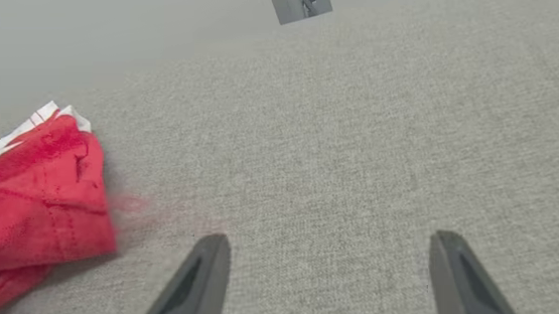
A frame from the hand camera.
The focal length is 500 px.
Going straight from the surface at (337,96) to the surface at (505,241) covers 11 cm.
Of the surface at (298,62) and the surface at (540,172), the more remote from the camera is the surface at (298,62).
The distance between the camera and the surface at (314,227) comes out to 16 cm.
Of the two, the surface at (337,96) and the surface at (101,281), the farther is the surface at (337,96).
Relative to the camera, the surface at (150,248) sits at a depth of 18 cm.
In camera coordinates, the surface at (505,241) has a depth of 14 cm.
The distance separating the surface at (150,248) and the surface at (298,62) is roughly 14 cm.
